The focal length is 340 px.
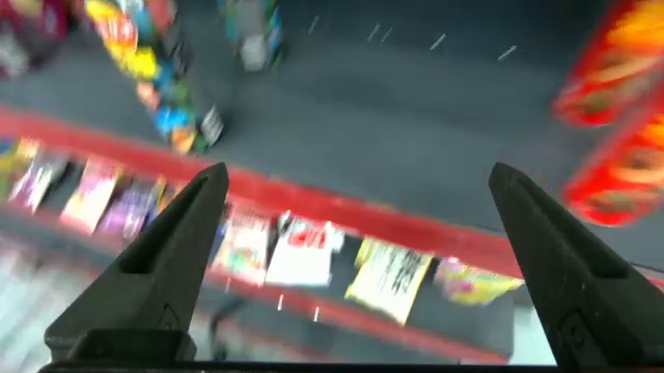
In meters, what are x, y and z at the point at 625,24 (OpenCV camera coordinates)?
(0.281, -0.155, 0.325)

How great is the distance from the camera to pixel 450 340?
0.685 meters

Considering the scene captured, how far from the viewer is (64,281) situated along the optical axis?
1.112 metres

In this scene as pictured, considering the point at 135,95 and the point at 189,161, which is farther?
the point at 135,95

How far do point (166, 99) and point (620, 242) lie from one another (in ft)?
1.483

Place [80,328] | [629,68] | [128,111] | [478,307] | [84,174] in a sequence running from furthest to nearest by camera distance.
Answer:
[84,174]
[478,307]
[128,111]
[629,68]
[80,328]

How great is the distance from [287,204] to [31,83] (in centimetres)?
46.2

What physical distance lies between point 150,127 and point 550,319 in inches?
18.40

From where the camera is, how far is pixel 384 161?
39.0cm

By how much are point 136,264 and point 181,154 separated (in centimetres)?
35.2

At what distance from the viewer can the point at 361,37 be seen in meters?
0.543

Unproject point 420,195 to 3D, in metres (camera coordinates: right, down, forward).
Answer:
(0.094, 0.009, 0.359)

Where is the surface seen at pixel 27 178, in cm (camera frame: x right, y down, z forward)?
(-82.6, -2.1, 92.3)

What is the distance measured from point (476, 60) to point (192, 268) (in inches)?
20.89

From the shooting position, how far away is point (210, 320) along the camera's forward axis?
3.321 ft

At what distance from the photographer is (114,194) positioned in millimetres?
882

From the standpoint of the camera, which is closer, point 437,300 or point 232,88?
point 232,88

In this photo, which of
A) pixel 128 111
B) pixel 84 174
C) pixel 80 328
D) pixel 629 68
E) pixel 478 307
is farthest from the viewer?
pixel 84 174

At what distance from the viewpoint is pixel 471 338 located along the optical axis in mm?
686

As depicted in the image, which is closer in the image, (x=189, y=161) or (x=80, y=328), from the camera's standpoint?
(x=80, y=328)

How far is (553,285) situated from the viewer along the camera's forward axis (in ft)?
0.297

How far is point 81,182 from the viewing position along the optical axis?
2.930 ft

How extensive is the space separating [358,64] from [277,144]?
7.71 inches
